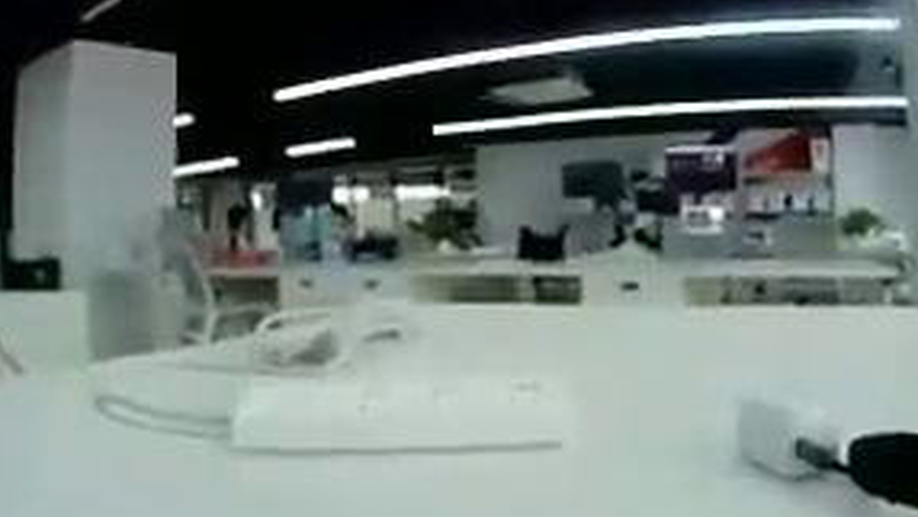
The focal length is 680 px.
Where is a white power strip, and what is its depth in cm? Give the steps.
Pixel: (332, 412)
Endpoints: (235, 414), (572, 414)
Size in pixels = 572 - 235 = 337 px
True size: about 20.5 cm
Depth = focal length * true size / size in pixels = 680 * 20.5 / 337 = 41.4 cm
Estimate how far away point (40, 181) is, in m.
4.116
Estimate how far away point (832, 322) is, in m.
0.835
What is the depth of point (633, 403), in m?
0.494
